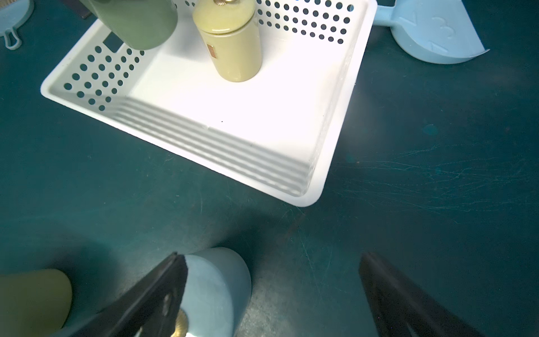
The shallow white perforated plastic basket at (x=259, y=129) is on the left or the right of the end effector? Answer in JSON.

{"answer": "left"}

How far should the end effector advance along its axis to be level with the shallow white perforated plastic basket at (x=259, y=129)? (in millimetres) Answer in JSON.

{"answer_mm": 211}

